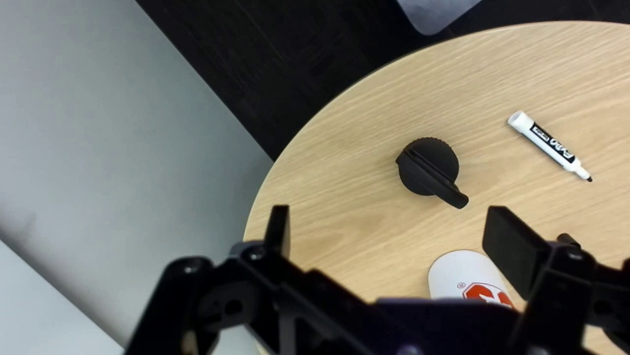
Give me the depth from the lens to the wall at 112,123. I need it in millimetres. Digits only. 734
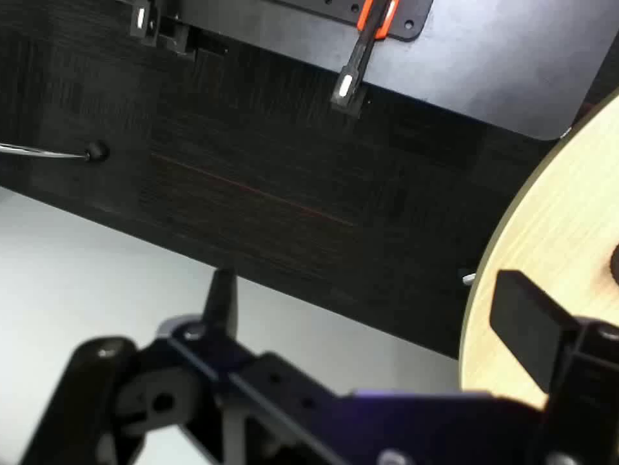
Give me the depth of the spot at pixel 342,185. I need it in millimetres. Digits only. 1148
